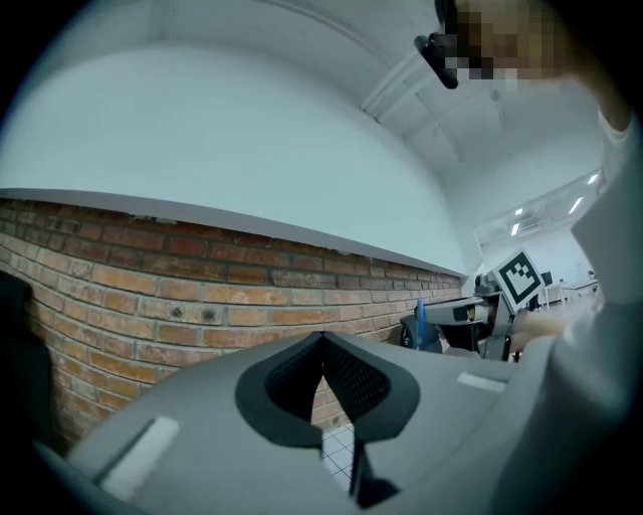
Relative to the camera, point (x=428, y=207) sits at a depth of 1.020 meters.
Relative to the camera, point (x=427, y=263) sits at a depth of 0.747 meters.
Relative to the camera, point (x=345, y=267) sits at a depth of 0.591 meters.
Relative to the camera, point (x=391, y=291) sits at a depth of 0.712 meters.
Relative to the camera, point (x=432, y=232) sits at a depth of 0.909 meters.
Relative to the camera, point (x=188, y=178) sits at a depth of 0.248 meters.
